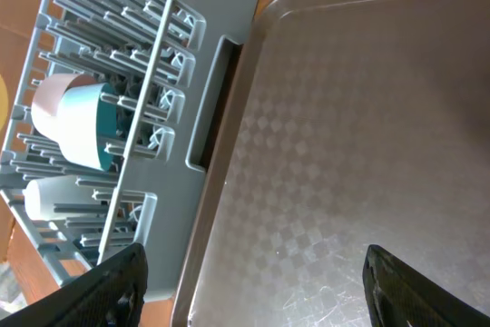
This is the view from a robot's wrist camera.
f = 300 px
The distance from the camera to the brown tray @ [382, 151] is 22.8 cm.
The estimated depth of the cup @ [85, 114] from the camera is 34.4 cm.
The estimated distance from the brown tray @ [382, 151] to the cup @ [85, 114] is 32.1 cm.
